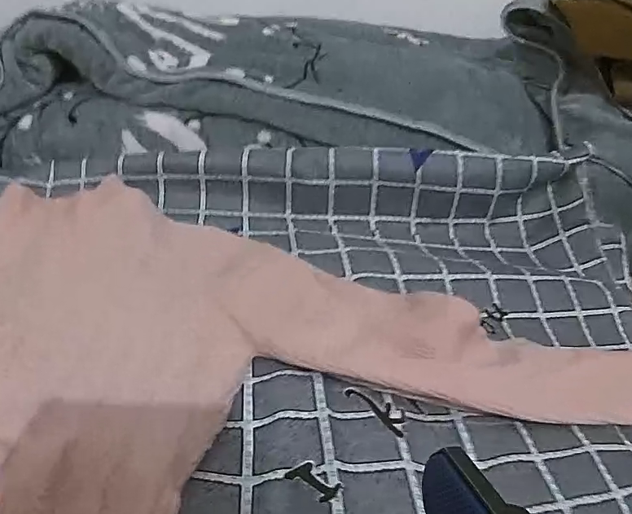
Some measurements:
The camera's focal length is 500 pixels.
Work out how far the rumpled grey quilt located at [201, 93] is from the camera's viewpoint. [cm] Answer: Close to 51.4cm.
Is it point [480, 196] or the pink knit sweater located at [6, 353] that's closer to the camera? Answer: The pink knit sweater located at [6, 353] is nearer the lens.
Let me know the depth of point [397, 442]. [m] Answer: 0.252m.
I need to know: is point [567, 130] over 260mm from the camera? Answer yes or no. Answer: Yes
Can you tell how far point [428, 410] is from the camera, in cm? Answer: Roughly 27.8cm.
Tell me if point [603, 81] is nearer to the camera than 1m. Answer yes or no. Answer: Yes
